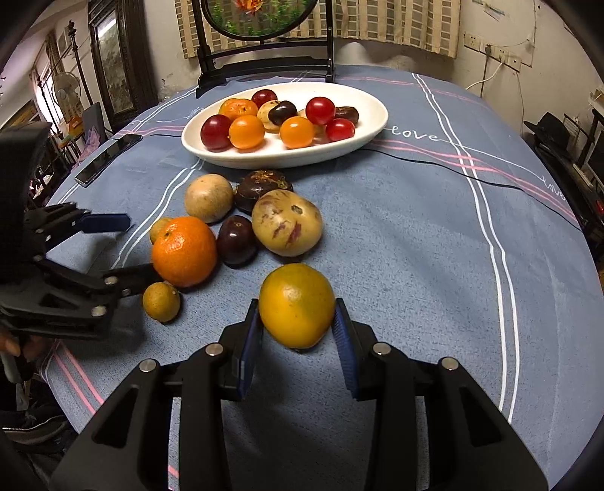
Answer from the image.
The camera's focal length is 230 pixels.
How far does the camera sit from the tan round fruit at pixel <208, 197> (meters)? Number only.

0.17

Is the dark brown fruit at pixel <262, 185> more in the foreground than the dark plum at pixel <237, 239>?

no

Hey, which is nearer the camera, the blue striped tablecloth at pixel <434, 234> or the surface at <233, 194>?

blue striped tablecloth at pixel <434, 234>

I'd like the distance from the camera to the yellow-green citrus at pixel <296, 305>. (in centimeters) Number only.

10

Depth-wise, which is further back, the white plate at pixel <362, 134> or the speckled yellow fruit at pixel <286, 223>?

white plate

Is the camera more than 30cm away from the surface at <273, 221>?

no

